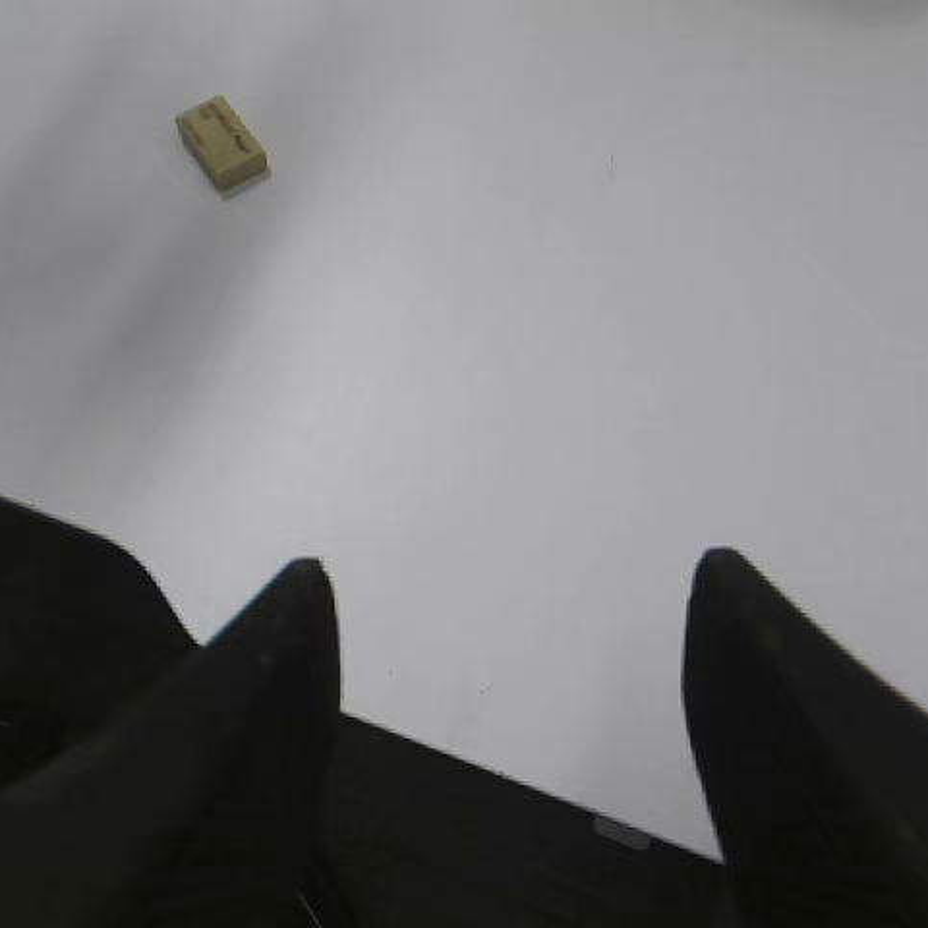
the eraser offset left or right of the fingertips ... 0.109m to the left
Cam view up-or-down from the gripper's centerline for the eraser ... up
axial distance tip to the eraser ... 0.279m
